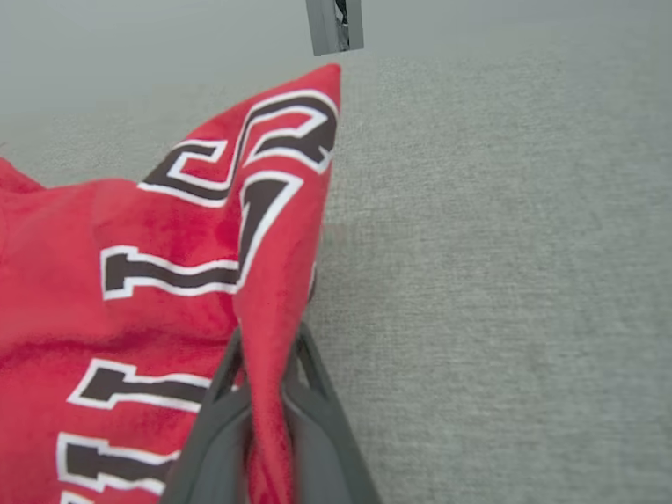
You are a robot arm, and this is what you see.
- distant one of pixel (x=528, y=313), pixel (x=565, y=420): pixel (x=528, y=313)
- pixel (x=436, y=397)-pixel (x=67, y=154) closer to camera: pixel (x=436, y=397)
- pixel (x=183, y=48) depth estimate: 24 in
